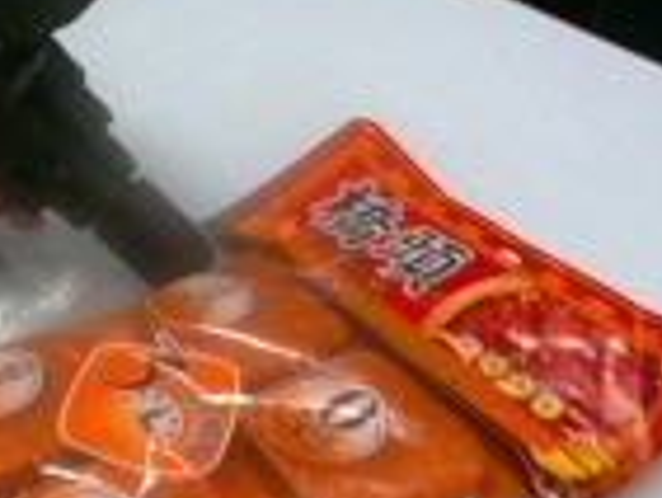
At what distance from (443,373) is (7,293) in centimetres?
16.8

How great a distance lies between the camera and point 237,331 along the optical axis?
0.340m

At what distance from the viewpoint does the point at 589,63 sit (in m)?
0.580

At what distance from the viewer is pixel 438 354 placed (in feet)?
1.108

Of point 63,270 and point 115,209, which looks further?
point 63,270

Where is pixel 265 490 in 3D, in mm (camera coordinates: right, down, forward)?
(-19, 68, 288)

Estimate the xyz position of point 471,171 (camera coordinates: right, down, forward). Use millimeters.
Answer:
(62, -35, 476)

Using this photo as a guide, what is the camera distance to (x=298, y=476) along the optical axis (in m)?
0.291

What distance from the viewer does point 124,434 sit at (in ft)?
0.975

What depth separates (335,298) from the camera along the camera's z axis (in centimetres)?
36.2

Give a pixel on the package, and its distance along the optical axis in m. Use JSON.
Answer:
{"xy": [194, 467], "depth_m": 0.291}

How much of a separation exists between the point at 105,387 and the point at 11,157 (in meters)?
0.082

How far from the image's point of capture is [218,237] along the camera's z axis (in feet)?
1.289

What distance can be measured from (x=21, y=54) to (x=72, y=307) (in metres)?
0.099

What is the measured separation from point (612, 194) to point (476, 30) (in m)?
0.178

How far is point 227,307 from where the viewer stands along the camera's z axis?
1.147 feet

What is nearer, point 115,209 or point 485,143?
point 115,209

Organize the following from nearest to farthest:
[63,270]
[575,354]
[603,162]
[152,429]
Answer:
[152,429]
[575,354]
[63,270]
[603,162]
